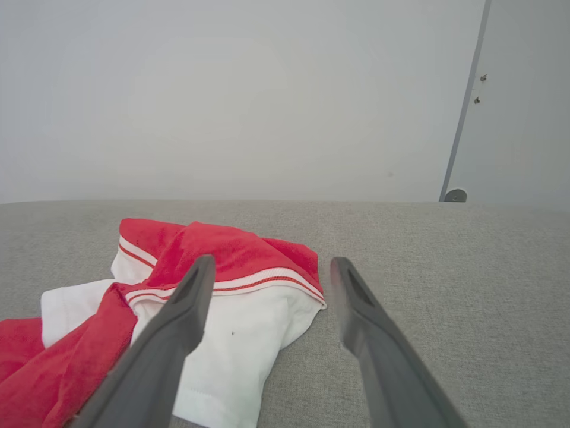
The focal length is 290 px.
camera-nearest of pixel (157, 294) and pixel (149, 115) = Pixel (157, 294).
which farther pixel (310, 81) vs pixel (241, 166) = Pixel (241, 166).
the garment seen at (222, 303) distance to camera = 8 inches.
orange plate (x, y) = Can't see any orange plate.
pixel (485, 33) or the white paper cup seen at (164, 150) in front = Not in frame.
